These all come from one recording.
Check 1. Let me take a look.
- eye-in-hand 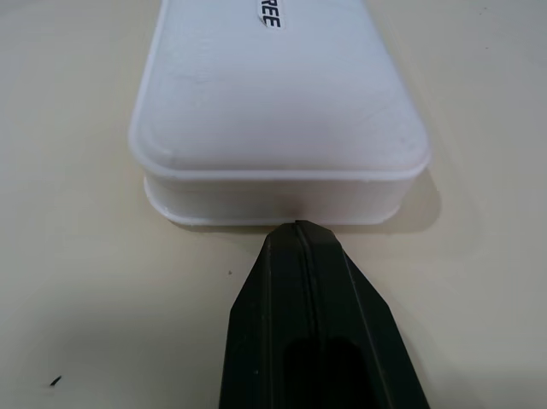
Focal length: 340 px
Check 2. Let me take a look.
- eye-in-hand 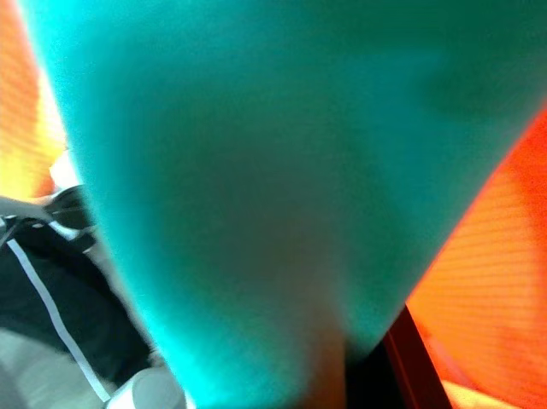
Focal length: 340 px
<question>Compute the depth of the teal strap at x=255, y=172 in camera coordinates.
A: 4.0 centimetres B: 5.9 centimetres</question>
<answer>B</answer>
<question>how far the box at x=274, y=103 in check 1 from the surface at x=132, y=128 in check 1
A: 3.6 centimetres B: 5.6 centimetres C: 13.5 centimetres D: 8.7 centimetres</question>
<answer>A</answer>
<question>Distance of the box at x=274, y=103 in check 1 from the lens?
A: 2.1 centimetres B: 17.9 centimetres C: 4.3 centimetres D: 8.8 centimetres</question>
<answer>D</answer>
